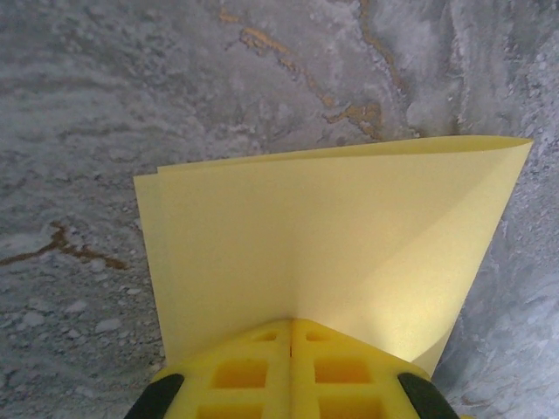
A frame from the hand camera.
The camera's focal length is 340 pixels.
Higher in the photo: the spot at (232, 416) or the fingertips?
The fingertips.

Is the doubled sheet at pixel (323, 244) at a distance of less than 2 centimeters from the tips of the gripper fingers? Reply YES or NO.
NO.

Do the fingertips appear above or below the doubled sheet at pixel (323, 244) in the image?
Below.

